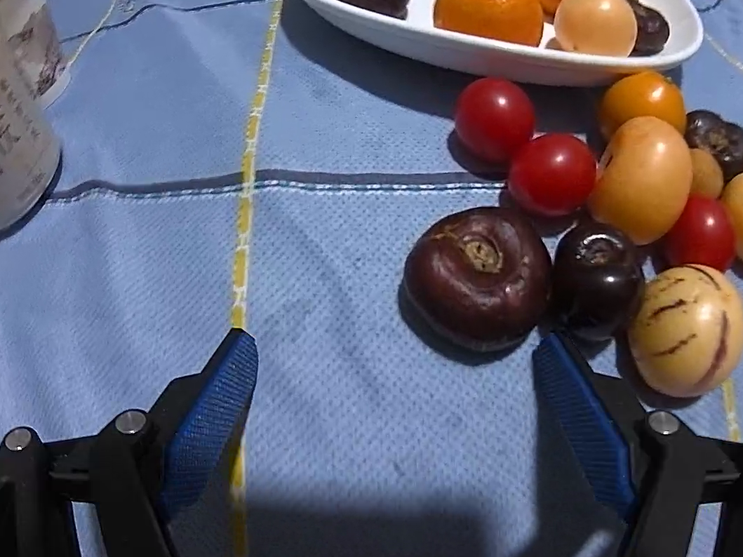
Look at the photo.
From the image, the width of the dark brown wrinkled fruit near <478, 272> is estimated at 3.9 centimetres.
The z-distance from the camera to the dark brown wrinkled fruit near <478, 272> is 11.2 centimetres.
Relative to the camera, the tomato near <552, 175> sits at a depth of 12.9 centimetres.
